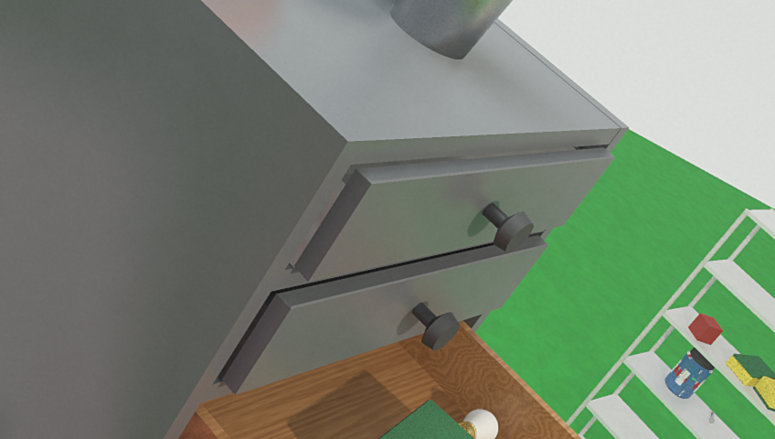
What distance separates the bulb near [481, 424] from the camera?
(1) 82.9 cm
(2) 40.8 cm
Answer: (1) 82.9 cm
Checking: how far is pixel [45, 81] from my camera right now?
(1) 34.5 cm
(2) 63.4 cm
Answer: (2) 63.4 cm
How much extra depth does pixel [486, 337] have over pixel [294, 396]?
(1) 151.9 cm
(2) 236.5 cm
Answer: (2) 236.5 cm
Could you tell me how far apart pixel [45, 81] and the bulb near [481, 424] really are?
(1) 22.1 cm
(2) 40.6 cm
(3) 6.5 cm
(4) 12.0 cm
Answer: (2) 40.6 cm
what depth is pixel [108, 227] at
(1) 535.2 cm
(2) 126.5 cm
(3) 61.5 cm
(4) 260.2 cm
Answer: (3) 61.5 cm
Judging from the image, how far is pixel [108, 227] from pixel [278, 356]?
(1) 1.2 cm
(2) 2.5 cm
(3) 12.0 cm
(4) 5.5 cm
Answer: (3) 12.0 cm
